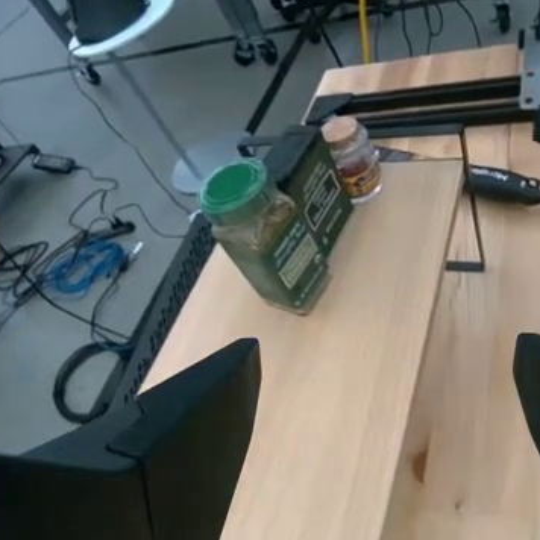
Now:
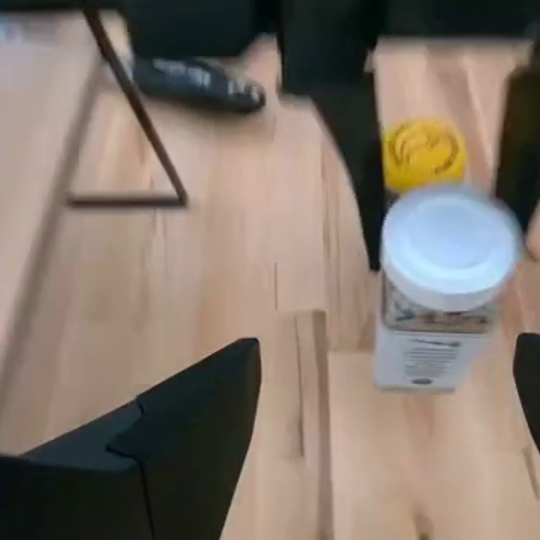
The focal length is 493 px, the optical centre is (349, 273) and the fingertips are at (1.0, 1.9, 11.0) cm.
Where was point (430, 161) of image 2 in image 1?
out of view
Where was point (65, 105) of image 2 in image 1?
[448, 198]
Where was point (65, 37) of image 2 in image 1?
[445, 153]
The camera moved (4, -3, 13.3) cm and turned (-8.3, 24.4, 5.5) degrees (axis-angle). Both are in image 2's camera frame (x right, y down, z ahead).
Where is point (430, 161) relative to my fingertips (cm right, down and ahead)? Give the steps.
Match in image 1: out of view, so can't triangulate
Depth by eye ≈ 26.1 cm
Right of the camera = (x − centre x) × depth ÷ focal length = (430 − 349) × 26.1 ÷ 493 = 4.3 cm
Down from the camera = (y − centre y) × depth ÷ focal length = (161 − 273) × 26.1 ÷ 493 = -5.9 cm
From the fingertips = (right, down, depth) − fingertips = (4.3, -5.9, 26.1) − (1.0, 1.9, 11.0) = (3.3, -7.8, 15.1) cm
If I closed now, would that point be between the fingertips? no
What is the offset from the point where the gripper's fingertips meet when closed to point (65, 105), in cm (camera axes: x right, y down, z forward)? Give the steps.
Match in image 1: (448, 198)
Lens distortion: small
With the camera's turn undone = (448, 198) rotated by (8.3, -24.4, -5.5) degrees = (223, 121)
Disparity in x = 223 − 65 = 158 px
Pixels from centre = 223 − 349 = -126 px
Depth = (focal length × move right − pixels from centre × move ahead) ÷ disparity = (493 × 4 − (-126) × 13.3) ÷ 158 = (1972 − (-1675.8)) ÷ 158 = 3647.8 ÷ 158 = 23.1 cm
Right of the camera ≈ -13.5 cm
Down from the camera ≈ -8.0 cm
From the fingertips = (right, down, depth) − fingertips = (-13.5, -8.0, 23.1) − (1.0, 1.9, 11.0) = (-14.5, -9.9, 12.1) cm
If I closed now, would that point be between the fingertips? no
